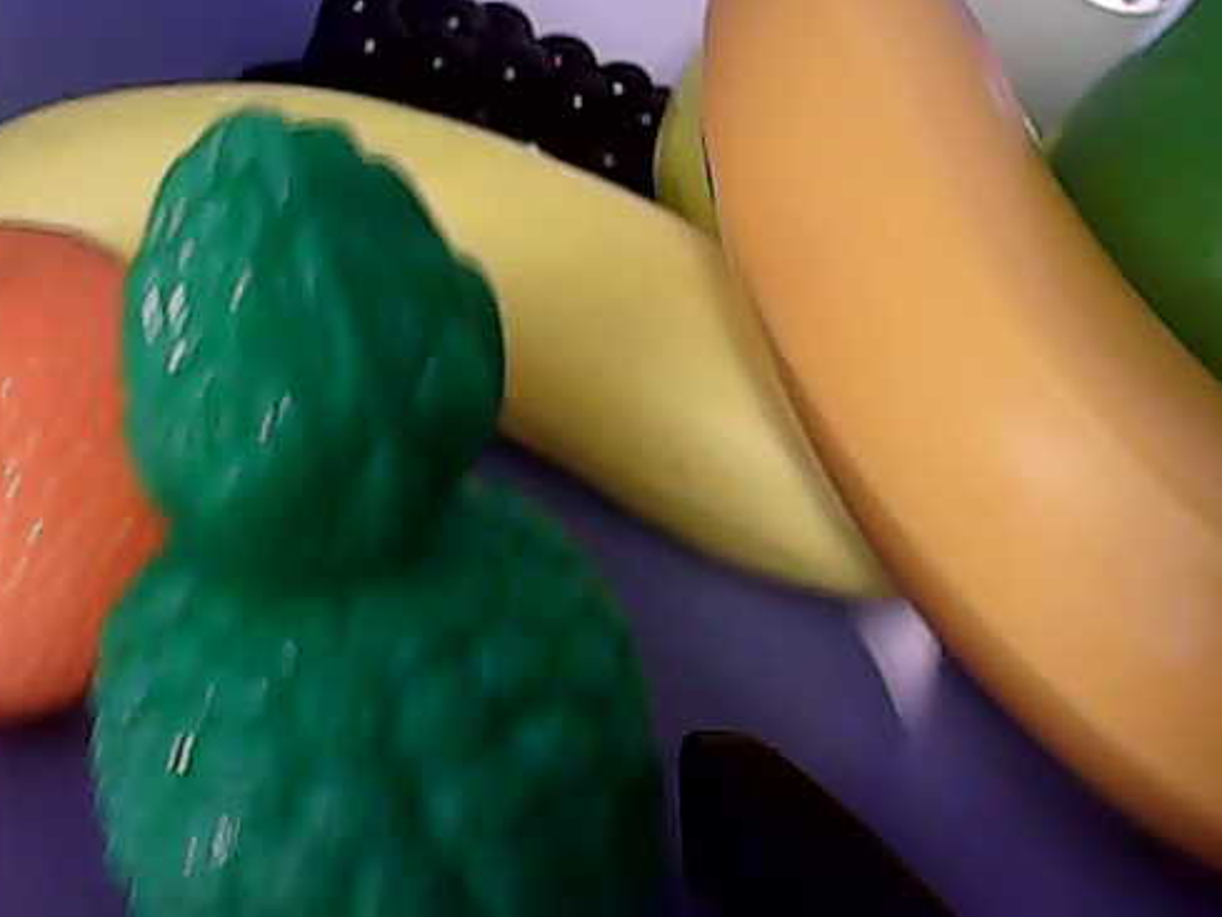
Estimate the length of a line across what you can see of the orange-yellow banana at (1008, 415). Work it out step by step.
Actual size ≈ 3.3 cm
Opposite edges: (859, 523), (1151, 312)
Size in pixels = sqrt((1151 - 859)^2 + (523 - 312)^2) = 360 px
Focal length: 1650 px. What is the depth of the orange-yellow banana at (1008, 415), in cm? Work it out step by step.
Distance from the camera = focal length * actual size / size in pixels = 1650 * 3.3 / 360 = 15.1 cm
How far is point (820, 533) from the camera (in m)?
0.172
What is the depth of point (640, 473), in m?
0.181
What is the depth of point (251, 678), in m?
0.106
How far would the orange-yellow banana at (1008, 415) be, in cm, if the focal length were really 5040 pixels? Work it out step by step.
Distance from the camera = focal length * actual size / size in pixels = 5040 * 3.3 / 360 = 46.2 cm
